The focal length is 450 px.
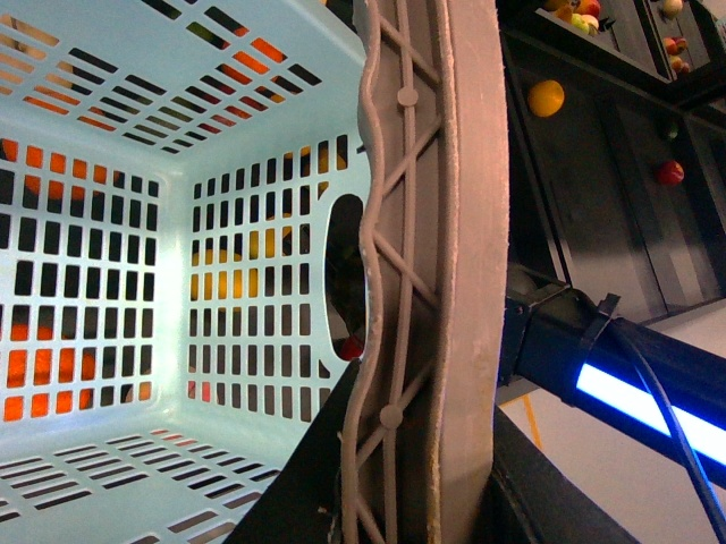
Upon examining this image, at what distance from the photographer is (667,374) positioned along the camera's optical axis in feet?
0.81

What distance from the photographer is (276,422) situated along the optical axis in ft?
0.99

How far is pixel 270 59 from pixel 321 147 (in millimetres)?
67

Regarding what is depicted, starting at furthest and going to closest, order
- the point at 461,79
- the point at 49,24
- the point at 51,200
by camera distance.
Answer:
the point at 51,200 → the point at 49,24 → the point at 461,79

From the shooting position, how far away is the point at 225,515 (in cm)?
22.1

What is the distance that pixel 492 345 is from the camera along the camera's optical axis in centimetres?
7.3

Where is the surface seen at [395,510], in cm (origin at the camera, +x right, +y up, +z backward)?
(0.5, -3.5, -6.7)

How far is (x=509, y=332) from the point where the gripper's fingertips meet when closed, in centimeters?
22.5

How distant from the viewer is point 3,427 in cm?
26.5

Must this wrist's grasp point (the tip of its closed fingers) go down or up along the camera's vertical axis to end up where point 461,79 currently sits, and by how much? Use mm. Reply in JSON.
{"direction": "up", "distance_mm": 54}

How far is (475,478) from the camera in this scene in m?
0.07

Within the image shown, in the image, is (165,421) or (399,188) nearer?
(399,188)

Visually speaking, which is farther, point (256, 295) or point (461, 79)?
point (256, 295)

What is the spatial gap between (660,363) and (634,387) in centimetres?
1.9

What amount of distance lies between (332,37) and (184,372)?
259 millimetres

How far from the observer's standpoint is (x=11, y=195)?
27.5 centimetres

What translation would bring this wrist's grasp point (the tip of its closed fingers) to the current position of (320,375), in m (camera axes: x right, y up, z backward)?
(-0.036, -0.042, -0.187)

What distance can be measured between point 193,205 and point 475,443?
0.34 meters

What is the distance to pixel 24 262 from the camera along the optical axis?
0.28 metres

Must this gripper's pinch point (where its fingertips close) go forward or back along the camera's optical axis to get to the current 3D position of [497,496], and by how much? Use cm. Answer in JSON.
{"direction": "back", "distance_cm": 3.5}

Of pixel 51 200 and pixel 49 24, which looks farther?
pixel 51 200

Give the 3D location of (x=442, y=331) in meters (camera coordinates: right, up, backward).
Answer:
(0.012, -0.008, -0.070)

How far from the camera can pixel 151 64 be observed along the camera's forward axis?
246mm

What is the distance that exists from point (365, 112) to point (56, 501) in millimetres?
249

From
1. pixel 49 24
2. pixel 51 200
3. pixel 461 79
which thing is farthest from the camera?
pixel 51 200

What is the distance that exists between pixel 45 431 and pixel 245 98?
24.4 centimetres

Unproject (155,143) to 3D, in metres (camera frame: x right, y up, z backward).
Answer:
(-0.151, 0.098, -0.328)
